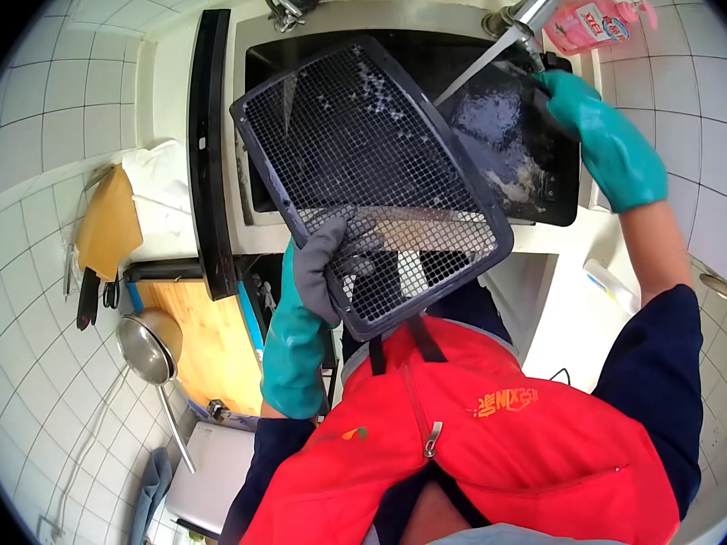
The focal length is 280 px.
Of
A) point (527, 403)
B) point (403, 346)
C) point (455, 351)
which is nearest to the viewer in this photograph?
point (527, 403)

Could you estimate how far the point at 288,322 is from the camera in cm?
35.8

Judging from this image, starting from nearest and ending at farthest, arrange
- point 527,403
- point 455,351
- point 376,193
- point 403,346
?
point 527,403 → point 376,193 → point 455,351 → point 403,346

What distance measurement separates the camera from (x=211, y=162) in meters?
0.419

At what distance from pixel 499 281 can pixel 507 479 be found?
0.888 meters

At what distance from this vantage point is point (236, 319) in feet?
1.813

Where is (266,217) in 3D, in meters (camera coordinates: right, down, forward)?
(-0.215, -0.121, 0.584)

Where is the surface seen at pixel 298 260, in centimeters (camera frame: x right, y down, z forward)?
(-8.1, -1.6, 34.4)

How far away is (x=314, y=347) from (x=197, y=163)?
39.0cm

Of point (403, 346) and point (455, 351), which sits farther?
point (403, 346)

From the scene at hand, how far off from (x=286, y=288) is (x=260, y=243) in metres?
0.228

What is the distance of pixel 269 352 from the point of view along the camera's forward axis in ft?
1.210

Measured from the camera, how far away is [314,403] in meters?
0.386

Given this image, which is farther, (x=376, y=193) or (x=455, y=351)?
(x=455, y=351)

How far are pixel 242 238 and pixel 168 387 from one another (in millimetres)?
624

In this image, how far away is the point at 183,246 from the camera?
1.734ft

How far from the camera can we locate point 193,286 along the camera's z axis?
526mm

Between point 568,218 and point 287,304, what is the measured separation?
466 mm

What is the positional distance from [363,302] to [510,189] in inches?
12.29

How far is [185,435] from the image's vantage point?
742 millimetres

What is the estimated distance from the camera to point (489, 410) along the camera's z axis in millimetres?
211

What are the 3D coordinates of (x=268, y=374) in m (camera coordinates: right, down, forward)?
(-0.136, 0.143, 0.364)
